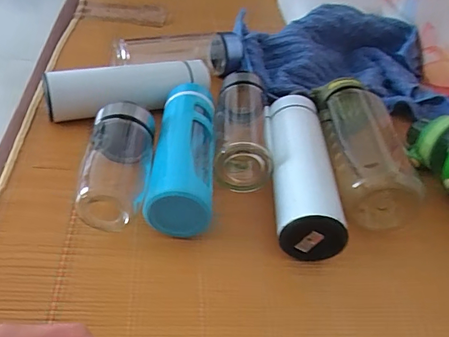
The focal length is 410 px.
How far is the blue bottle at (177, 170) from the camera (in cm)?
47.1
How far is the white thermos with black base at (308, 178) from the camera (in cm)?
47.0
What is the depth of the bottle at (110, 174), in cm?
44.9
